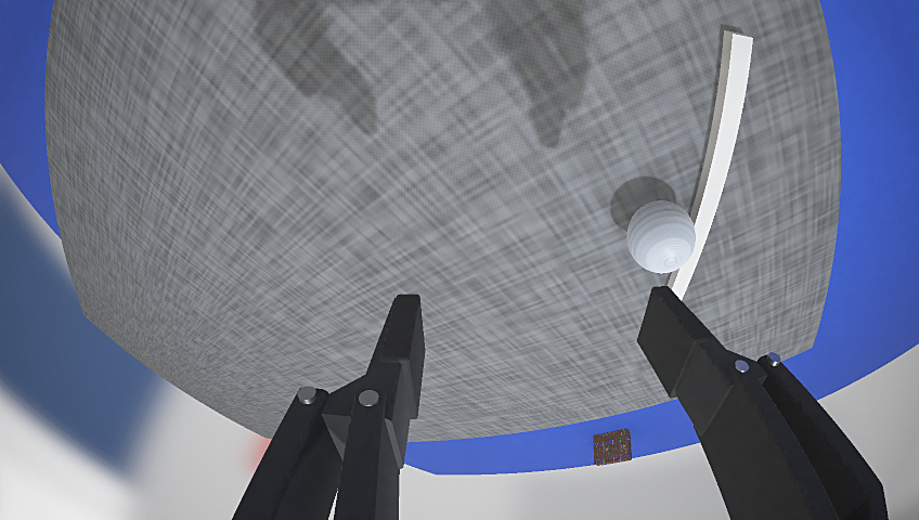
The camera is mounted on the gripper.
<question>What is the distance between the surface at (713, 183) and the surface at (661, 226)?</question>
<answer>0.048 m.</answer>
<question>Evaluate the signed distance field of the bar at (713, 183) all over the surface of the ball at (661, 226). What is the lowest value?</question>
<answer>0.009 m.</answer>
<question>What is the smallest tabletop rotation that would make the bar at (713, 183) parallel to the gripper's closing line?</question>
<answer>82 degrees.</answer>
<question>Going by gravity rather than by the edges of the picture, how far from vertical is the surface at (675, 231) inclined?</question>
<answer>40 degrees.</answer>
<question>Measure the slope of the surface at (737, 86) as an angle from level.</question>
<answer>0 degrees.</answer>
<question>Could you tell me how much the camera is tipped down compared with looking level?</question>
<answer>44 degrees.</answer>
